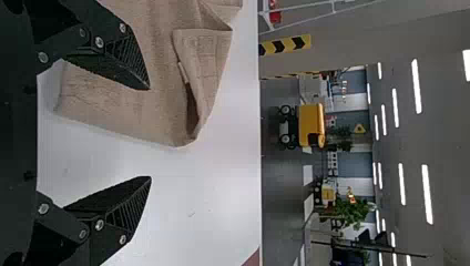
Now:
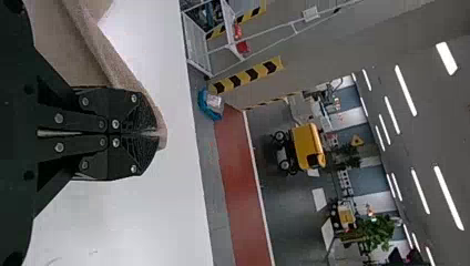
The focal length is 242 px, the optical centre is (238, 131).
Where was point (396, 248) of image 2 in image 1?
[367, 229]
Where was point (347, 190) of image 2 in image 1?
[333, 170]
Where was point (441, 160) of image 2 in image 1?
[433, 161]
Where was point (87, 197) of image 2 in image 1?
[205, 167]
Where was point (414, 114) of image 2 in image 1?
[418, 112]
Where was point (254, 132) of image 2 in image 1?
[264, 103]
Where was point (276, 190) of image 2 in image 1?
[273, 160]
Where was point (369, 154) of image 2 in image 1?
[362, 141]
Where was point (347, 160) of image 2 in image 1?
[340, 142]
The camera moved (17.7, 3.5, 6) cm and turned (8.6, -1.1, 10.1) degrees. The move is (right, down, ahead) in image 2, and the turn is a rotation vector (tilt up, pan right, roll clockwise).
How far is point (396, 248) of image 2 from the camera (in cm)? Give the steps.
In image 1: (367, 229)
Lens distortion: small
Without the rotation = (367, 229) rotated by (-8.6, 1.1, -10.1) degrees = (402, 248)
Parallax in x = 402 - 396 = 6 px, too small to triangulate
Estimated depth ≈ 520.2 cm
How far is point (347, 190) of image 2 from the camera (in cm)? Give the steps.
In image 1: (333, 170)
Lens distortion: small
Without the rotation = (333, 170) rotated by (-8.6, 1.1, -10.1) degrees = (350, 190)
Parallax in x = 350 - 347 = 3 px, too small to triangulate
Estimated depth ≈ 1344.8 cm
